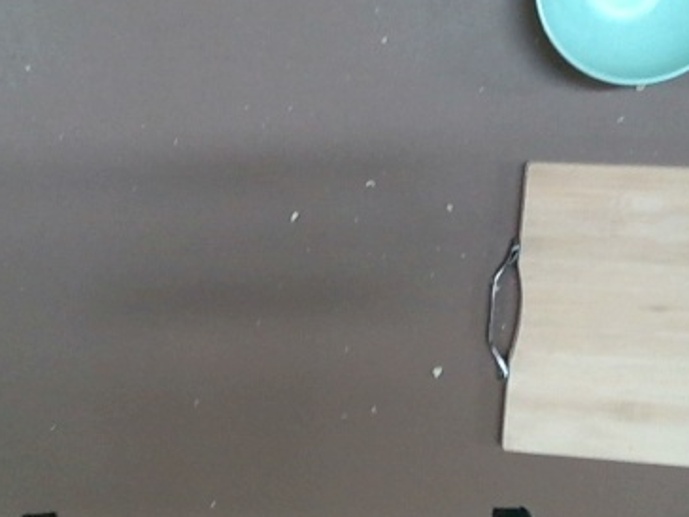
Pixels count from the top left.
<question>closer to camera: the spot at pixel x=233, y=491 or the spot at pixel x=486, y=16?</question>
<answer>The spot at pixel x=486, y=16</answer>
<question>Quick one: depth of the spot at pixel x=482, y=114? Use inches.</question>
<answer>About 21.3 in</answer>
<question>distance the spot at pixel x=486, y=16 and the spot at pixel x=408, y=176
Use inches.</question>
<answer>About 5.0 in</answer>
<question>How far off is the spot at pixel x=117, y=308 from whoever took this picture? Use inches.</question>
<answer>About 24.5 in</answer>
